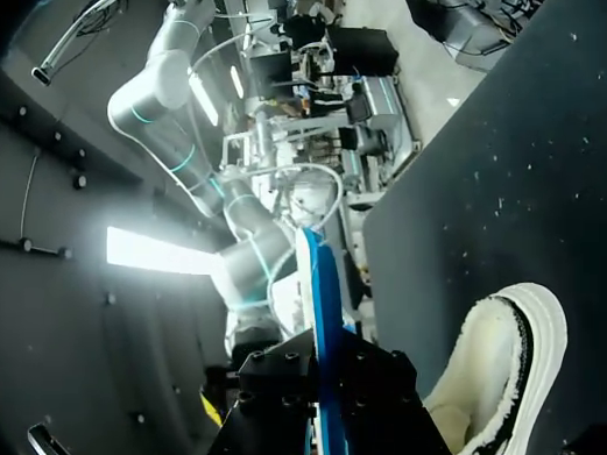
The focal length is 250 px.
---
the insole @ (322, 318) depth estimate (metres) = 0.09
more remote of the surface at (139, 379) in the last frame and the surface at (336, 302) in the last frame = surface at (139, 379) in the last frame
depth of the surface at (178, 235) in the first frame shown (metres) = 3.21
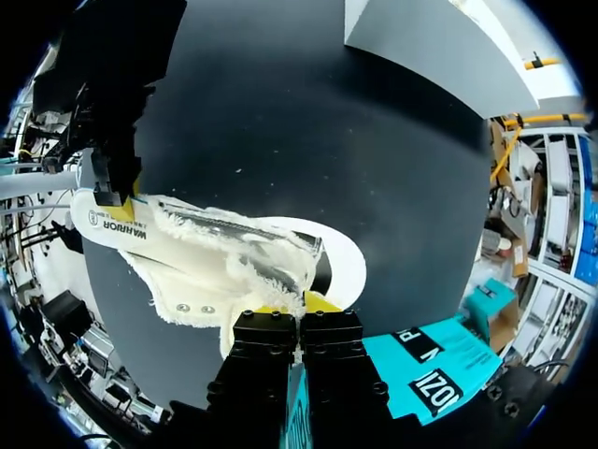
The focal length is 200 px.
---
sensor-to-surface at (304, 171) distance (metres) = 0.19
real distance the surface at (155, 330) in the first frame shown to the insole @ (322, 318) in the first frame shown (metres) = 3.25
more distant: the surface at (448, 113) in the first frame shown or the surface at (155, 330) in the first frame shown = surface at (155, 330) in the first frame shown
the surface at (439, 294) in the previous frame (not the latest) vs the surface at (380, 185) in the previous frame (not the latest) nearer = surface at (439, 294) in the previous frame (not the latest)
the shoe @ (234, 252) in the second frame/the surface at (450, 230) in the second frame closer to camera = shoe @ (234, 252) in the second frame
